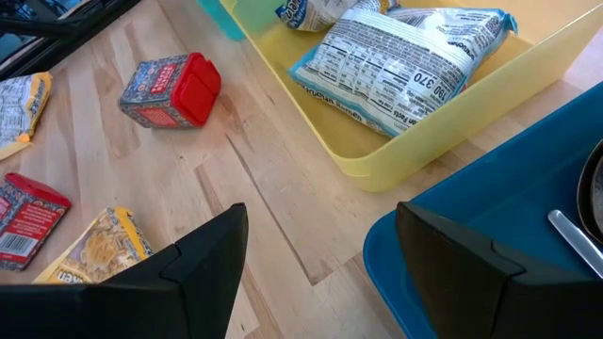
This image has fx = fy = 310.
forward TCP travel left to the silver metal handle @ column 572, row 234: 4.2cm
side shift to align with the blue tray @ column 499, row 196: right 10.6cm
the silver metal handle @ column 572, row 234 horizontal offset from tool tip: right 13.4cm
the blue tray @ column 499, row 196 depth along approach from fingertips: 6.5cm
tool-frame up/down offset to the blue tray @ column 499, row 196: down 2.2cm
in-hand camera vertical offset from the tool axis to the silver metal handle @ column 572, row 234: down 3.4cm
